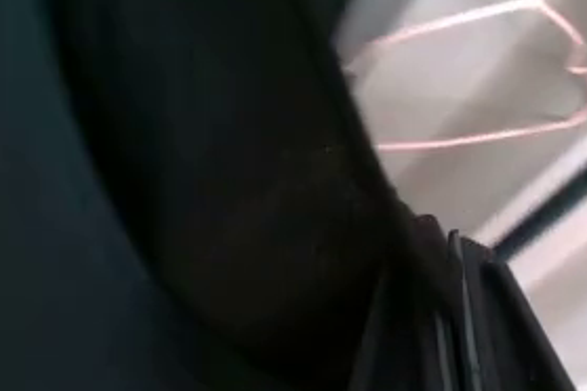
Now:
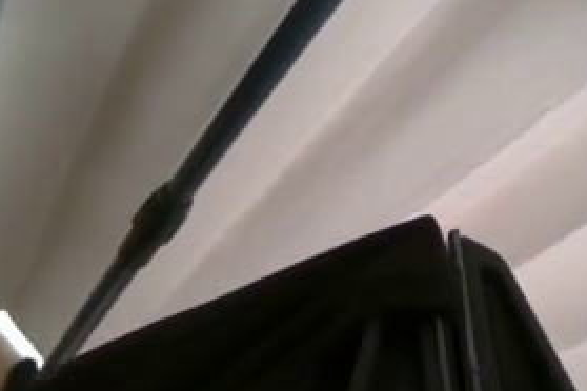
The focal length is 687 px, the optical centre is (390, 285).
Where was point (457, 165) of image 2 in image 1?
out of view
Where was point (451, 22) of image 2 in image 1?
out of view
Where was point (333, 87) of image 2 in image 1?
[547, 248]
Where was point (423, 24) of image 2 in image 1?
out of view
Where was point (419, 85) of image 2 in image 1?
out of view
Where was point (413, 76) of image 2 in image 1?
out of view
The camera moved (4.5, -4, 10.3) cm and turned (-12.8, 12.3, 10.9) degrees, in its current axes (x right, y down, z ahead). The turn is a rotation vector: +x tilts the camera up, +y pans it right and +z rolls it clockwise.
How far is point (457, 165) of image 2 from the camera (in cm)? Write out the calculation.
Same point in image 1: out of view, so can't triangulate
Depth by eye ≈ 80.2 cm
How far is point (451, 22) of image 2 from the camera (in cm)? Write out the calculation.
Same point in image 1: out of view, so can't triangulate
Depth by eye ≈ 64.8 cm
